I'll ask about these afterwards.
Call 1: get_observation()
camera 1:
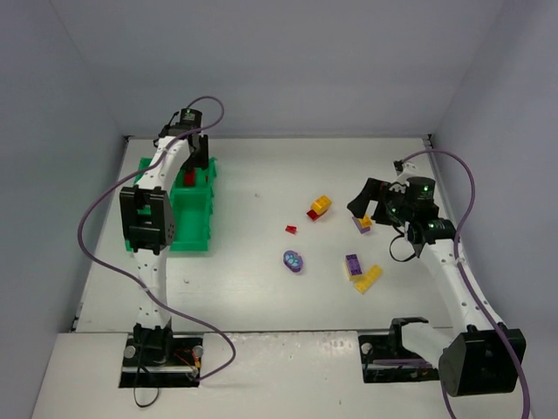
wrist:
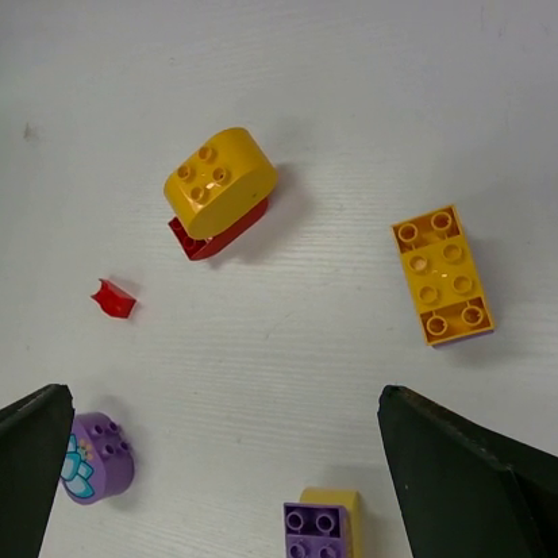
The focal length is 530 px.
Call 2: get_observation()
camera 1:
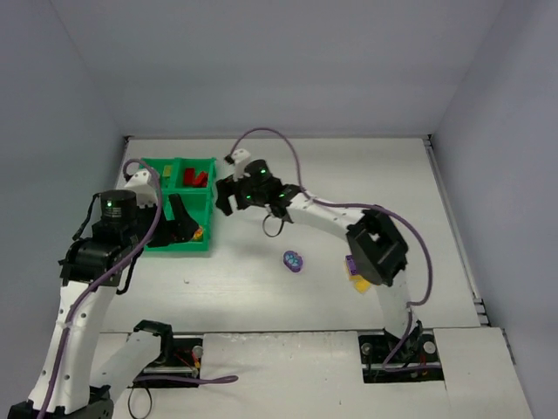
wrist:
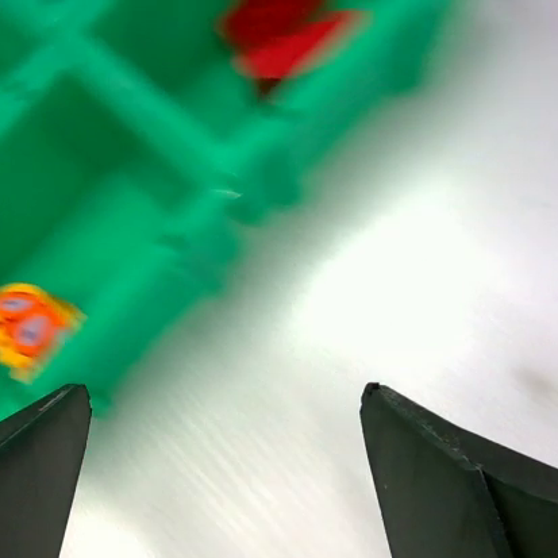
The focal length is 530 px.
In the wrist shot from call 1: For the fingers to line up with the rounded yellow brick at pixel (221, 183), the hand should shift 0.2 centimetres left.
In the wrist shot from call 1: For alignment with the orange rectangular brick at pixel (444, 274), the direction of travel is right.
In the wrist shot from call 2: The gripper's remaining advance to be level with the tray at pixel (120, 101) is 14.3 centimetres.
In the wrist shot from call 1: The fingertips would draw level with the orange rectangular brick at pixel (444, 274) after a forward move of 10.0 centimetres.
